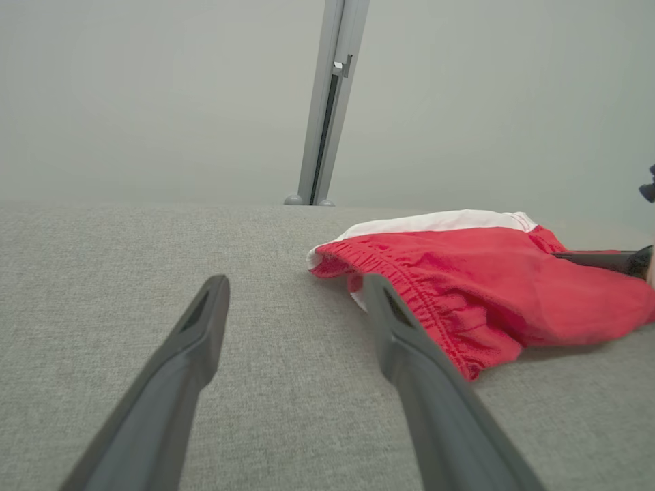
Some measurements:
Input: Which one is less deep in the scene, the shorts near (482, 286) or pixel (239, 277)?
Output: shorts near (482, 286)
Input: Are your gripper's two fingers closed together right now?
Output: No, they're apart.
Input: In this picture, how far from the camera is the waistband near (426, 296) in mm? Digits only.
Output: 181
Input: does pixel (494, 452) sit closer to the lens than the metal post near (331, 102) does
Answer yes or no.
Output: Yes.
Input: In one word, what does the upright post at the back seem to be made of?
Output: Metal
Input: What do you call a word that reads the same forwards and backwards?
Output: A palindrome
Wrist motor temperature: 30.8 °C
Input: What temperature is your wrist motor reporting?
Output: 30.8 °C
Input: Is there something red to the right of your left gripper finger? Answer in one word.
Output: Yes
